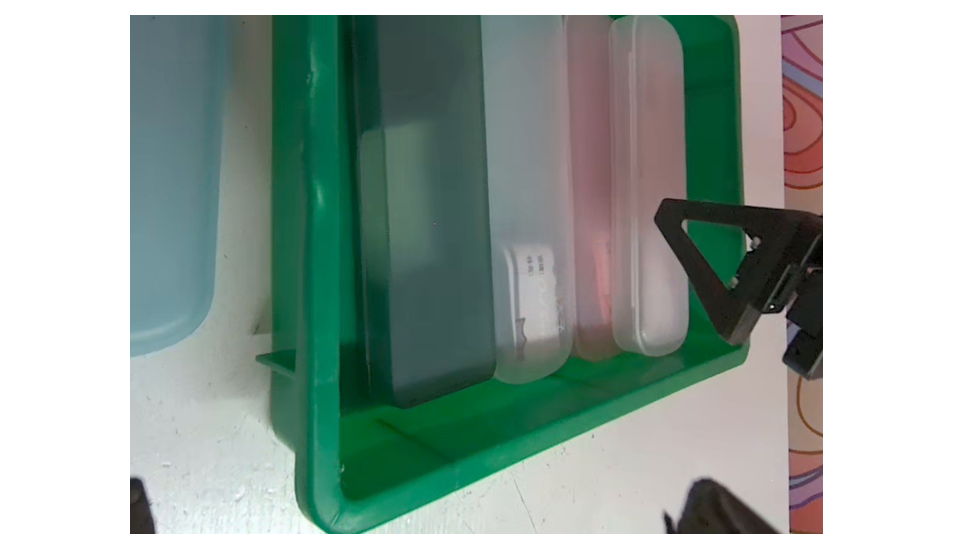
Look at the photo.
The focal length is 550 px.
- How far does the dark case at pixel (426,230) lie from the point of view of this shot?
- 25.5 cm.
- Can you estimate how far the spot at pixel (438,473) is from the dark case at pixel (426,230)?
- 9.7 cm.
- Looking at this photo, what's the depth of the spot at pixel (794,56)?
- 74.4 cm.
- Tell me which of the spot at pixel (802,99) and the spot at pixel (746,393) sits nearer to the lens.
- The spot at pixel (746,393).
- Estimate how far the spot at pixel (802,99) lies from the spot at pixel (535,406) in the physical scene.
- 65.7 cm.
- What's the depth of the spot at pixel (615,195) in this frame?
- 37.8 cm.
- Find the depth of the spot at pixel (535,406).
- 29.0 cm.
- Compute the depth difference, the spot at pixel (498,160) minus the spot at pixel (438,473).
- 7.5 cm.
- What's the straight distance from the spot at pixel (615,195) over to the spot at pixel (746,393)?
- 34.3 cm.
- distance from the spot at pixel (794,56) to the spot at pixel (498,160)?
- 64.1 cm.
